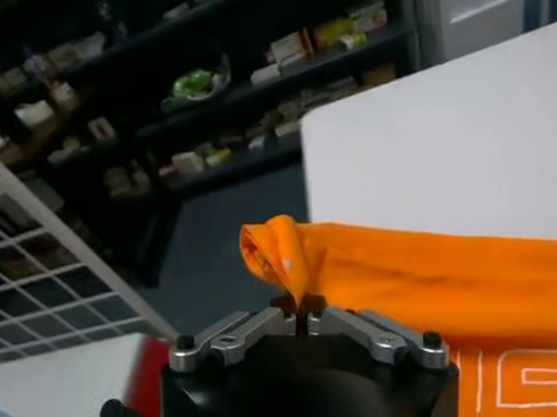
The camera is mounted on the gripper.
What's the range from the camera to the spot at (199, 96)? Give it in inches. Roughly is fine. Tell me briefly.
From where the picture was taken, the spot at (199, 96) is about 66 inches away.

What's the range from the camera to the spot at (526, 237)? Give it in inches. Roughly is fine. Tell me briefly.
From where the picture was taken, the spot at (526, 237) is about 12 inches away.

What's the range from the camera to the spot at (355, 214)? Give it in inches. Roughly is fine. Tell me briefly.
From where the picture was taken, the spot at (355, 214) is about 16 inches away.

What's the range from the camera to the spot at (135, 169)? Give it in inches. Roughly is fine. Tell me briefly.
From where the picture was taken, the spot at (135, 169) is about 84 inches away.

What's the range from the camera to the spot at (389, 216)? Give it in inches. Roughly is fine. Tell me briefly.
From where the picture was taken, the spot at (389, 216) is about 15 inches away.

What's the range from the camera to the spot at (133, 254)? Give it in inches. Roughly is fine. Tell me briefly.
From where the picture was taken, the spot at (133, 254) is about 72 inches away.

